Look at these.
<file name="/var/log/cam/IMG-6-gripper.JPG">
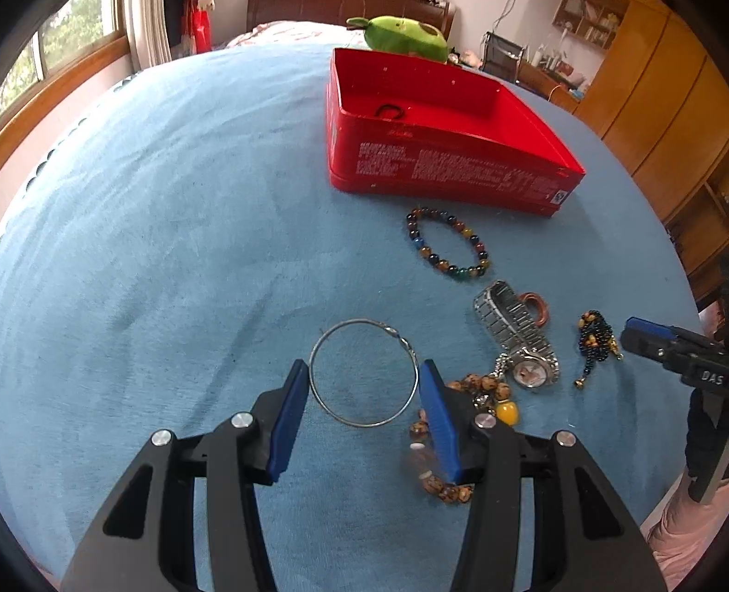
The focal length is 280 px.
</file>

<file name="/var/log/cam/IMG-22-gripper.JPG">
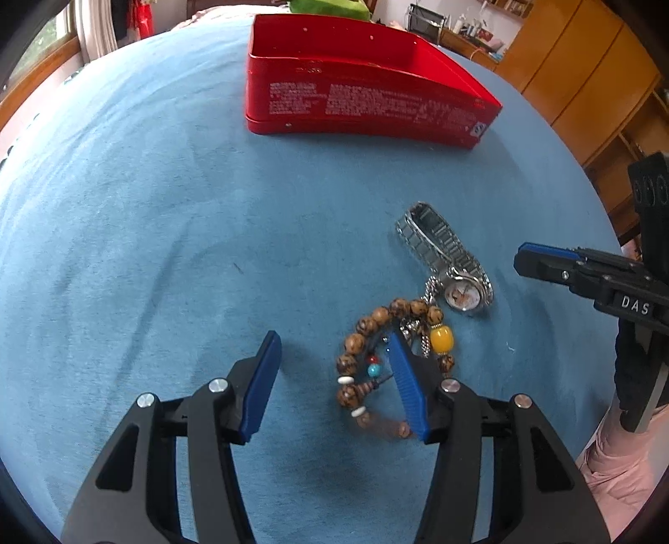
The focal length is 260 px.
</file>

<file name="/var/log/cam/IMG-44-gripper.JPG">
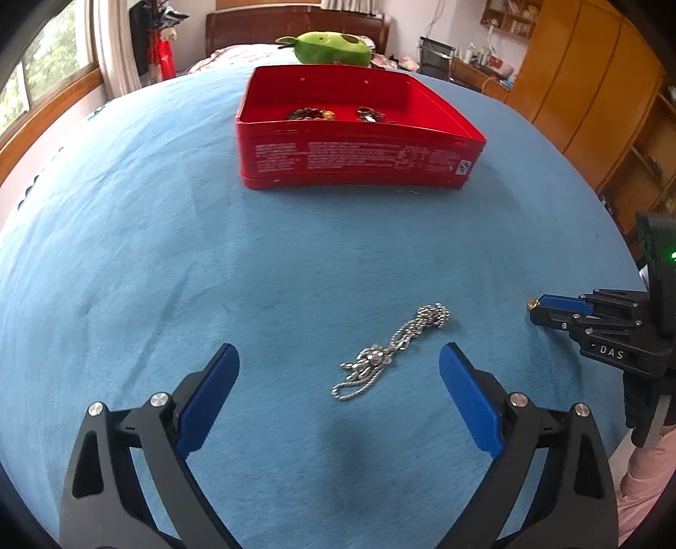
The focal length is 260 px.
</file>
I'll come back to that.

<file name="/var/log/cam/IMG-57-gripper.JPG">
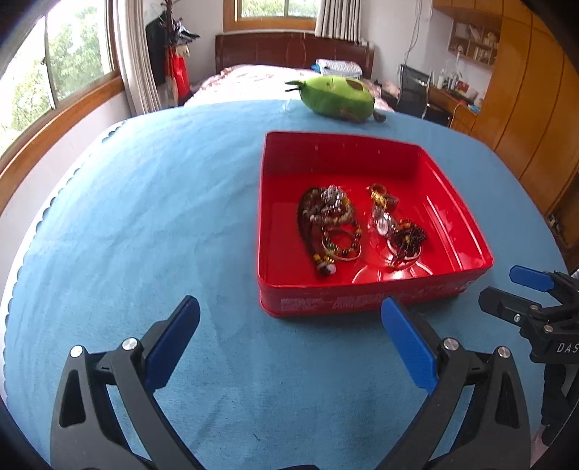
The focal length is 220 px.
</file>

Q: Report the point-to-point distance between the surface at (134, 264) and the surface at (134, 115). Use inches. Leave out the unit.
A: 72.7
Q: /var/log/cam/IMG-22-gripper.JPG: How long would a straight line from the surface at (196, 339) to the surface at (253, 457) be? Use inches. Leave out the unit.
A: 2.6
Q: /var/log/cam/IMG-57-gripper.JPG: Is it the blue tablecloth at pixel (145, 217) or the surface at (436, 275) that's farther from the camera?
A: blue tablecloth at pixel (145, 217)
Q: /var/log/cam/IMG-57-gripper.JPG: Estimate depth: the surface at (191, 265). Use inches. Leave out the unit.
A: 8.9
